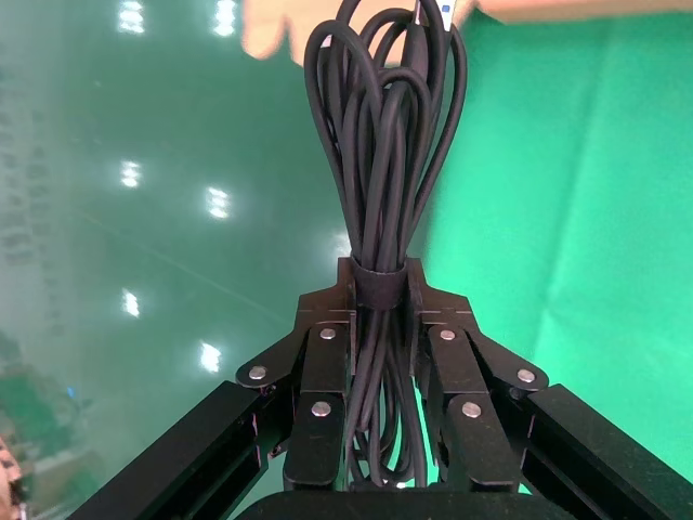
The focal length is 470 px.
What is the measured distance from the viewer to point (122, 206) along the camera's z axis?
75.6cm

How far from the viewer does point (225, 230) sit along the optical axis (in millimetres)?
606

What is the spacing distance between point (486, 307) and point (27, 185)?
3.271ft

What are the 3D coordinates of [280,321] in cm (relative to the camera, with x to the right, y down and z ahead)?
(-8.0, 7.5, 57.6)

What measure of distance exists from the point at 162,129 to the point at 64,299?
0.543m

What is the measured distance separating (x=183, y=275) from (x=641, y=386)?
576 millimetres

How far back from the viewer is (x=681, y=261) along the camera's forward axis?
1.033 ft

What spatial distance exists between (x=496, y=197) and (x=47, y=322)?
1.082 metres

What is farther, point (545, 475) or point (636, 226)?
point (636, 226)

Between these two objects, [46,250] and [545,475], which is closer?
[545,475]

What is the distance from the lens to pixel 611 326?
1.146 ft

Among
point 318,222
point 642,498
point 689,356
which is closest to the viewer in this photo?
point 642,498

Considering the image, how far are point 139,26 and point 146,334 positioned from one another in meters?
0.468

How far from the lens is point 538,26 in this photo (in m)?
0.343

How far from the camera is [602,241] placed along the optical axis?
34.3 cm

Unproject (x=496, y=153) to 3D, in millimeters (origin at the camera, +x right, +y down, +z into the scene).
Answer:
(121, -86, 379)

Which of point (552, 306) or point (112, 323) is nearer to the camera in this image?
point (552, 306)

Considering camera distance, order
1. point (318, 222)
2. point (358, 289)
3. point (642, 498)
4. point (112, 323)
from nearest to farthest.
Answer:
1. point (642, 498)
2. point (358, 289)
3. point (318, 222)
4. point (112, 323)

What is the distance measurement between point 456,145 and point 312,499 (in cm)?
36.9

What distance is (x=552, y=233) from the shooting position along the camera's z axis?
14.32 inches

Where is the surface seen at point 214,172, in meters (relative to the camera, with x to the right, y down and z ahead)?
(-0.166, -0.110, 0.598)

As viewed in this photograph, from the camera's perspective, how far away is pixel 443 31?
0.134 meters

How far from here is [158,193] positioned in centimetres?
68.5
